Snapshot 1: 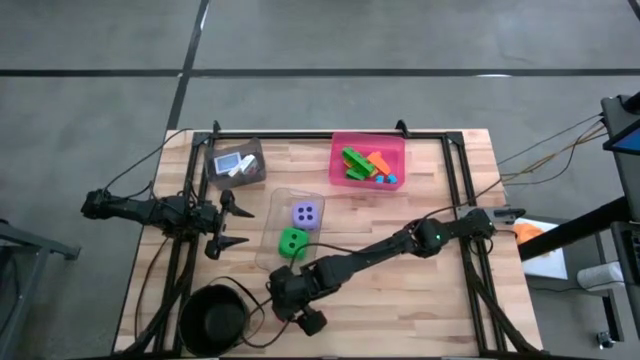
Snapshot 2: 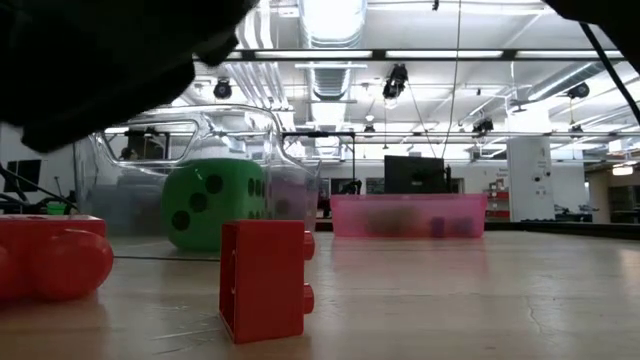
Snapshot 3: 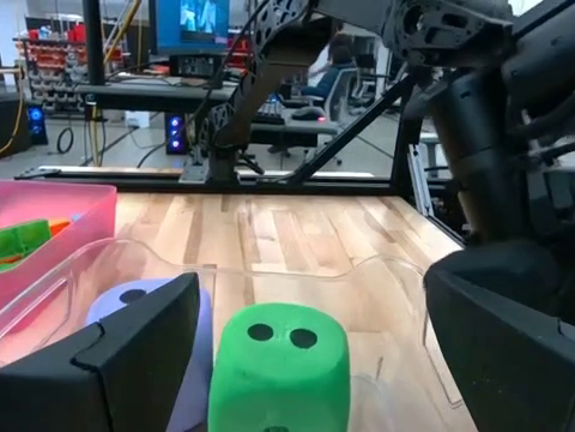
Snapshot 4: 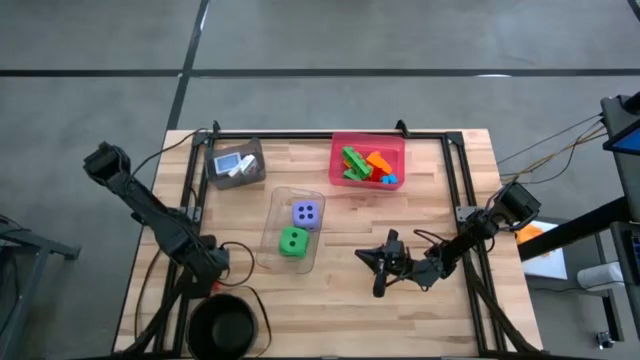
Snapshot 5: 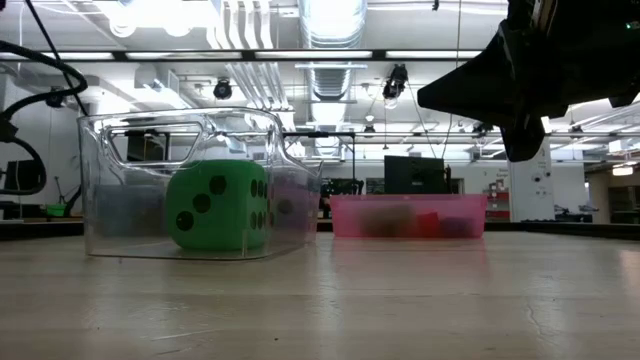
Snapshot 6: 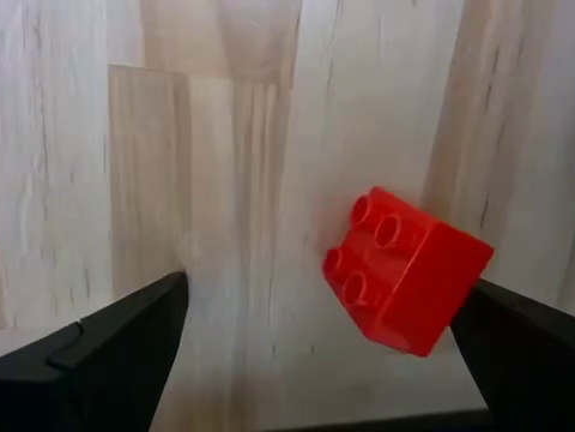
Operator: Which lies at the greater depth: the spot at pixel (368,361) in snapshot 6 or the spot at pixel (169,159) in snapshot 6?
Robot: Looks like the spot at pixel (368,361) in snapshot 6.
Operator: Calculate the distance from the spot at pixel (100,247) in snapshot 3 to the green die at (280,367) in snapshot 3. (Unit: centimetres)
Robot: Just about 38.7 centimetres.
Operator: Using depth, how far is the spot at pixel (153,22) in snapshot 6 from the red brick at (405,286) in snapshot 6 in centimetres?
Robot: approx 7.5 centimetres
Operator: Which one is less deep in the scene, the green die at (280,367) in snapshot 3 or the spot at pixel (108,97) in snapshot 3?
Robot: The green die at (280,367) in snapshot 3 sits closer.
